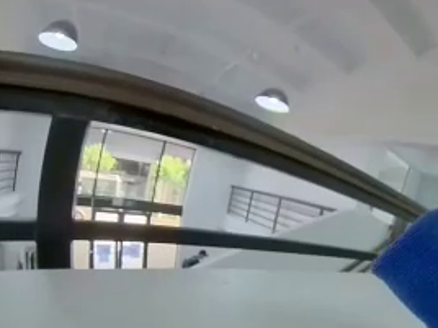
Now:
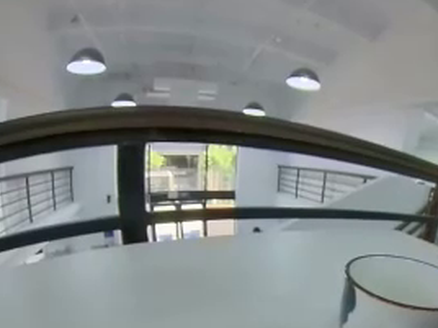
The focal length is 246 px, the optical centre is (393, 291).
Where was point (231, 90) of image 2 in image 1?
hidden
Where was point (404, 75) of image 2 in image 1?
[372, 113]
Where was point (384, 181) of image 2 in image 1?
[342, 215]
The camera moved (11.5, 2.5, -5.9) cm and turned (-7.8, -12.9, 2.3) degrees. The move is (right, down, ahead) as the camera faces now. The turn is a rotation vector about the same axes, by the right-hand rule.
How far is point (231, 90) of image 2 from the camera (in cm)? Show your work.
In image 1: hidden, so can't triangulate
Estimated depth ≈ 406.7 cm
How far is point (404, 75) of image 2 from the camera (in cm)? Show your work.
In image 1: (372, 113)
Lens distortion: too large to triangulate
Estimated depth ≈ 325.6 cm
